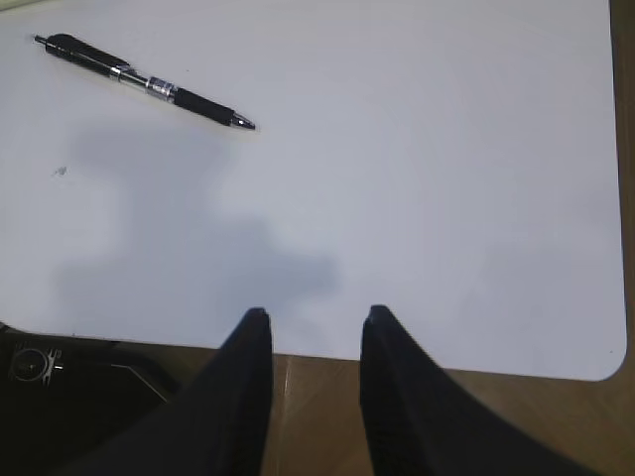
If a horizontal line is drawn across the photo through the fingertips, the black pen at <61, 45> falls above it.
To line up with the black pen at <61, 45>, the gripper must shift left.
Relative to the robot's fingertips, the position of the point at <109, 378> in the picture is lower.
